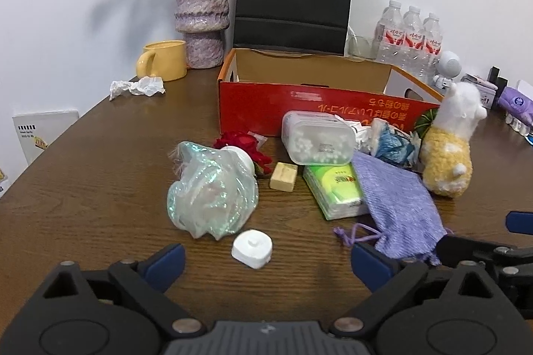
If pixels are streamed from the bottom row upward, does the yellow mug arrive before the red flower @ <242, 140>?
no

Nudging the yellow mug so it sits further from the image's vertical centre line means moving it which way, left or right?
left

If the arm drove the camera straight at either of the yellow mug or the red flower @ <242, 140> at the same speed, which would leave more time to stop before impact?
the yellow mug

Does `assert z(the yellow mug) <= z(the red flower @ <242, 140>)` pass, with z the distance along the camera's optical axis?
no

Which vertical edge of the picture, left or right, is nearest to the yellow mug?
left

